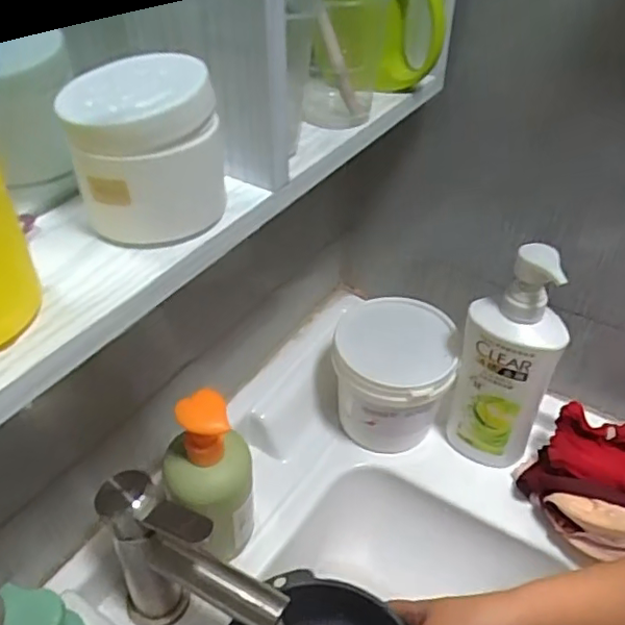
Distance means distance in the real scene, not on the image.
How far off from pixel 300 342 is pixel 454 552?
279 millimetres

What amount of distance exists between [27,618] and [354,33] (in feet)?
1.503

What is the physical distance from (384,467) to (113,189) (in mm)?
440

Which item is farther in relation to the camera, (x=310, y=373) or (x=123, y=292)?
(x=310, y=373)

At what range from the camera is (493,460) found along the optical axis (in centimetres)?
63.8

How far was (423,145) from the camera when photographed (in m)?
0.600

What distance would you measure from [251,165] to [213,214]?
0.156ft

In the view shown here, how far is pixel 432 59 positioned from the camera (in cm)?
56.7

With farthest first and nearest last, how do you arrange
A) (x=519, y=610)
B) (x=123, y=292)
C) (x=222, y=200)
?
(x=519, y=610) → (x=222, y=200) → (x=123, y=292)

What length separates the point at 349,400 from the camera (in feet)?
2.070

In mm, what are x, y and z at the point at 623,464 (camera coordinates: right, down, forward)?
(282, 138, 555)

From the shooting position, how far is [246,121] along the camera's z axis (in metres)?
0.347

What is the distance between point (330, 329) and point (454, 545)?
0.269 m

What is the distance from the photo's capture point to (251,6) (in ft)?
0.987

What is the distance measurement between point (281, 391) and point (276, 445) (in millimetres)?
61

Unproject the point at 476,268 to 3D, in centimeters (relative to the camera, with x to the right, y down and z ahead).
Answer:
(17.7, -4.8, 66.0)

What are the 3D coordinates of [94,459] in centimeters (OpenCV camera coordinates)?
(-18.3, 12.4, 51.3)

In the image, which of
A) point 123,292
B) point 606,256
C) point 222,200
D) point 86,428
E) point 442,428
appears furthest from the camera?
point 442,428

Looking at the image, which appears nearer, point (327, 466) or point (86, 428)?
point (86, 428)

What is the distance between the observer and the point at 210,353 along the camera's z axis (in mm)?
730

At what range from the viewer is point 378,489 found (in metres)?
0.641

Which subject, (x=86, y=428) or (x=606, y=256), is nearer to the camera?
(x=86, y=428)

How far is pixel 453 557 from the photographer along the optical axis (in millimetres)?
640
